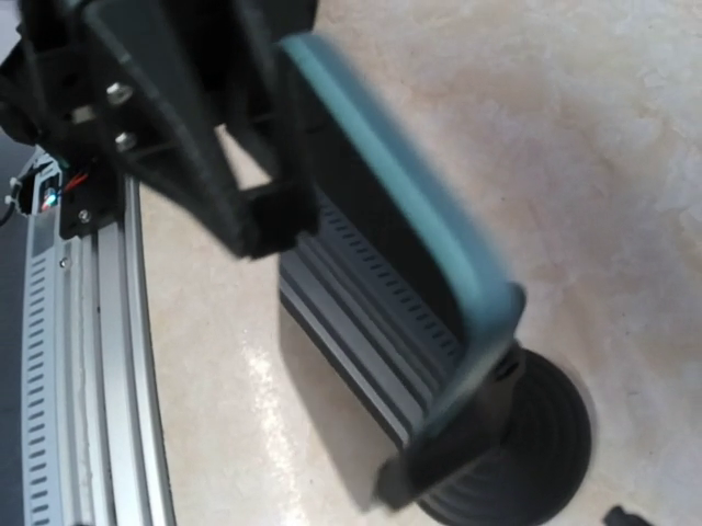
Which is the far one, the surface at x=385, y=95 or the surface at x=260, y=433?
the surface at x=385, y=95
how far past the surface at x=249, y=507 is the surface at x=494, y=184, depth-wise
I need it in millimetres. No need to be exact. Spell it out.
fifty-three millimetres
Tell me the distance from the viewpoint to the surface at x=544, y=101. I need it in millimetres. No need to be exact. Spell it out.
four hundred six millimetres
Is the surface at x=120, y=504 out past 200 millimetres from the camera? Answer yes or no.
yes
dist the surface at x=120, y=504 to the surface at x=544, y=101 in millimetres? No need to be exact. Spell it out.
four hundred twenty-nine millimetres
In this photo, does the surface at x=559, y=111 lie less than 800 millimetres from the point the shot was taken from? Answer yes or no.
yes
